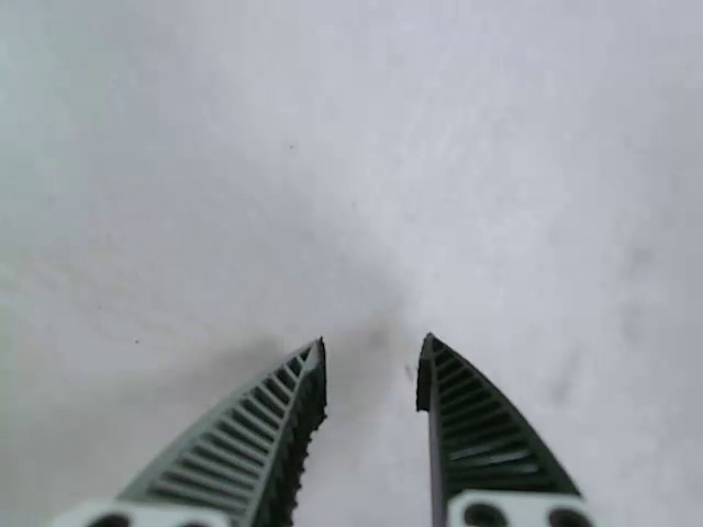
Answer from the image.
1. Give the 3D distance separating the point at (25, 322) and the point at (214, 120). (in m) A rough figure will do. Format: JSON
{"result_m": 0.08}
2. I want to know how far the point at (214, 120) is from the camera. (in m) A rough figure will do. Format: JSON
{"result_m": 0.14}
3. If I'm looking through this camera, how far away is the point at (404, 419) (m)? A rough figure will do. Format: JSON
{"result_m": 0.14}
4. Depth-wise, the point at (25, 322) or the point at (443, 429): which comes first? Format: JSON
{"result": "point at (443, 429)"}
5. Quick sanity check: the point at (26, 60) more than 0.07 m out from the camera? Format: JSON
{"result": true}
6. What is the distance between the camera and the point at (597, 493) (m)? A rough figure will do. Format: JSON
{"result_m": 0.14}
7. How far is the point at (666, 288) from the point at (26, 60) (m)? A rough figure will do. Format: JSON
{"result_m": 0.19}
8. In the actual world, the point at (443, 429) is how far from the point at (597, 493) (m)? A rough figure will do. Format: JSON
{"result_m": 0.08}
